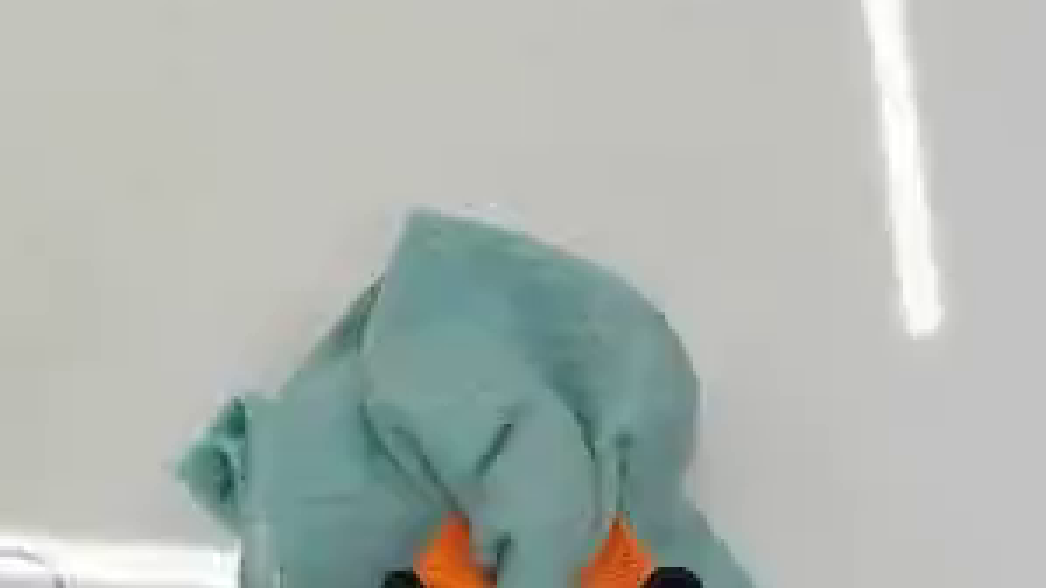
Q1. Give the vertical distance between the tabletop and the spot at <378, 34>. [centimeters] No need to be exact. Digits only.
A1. 0

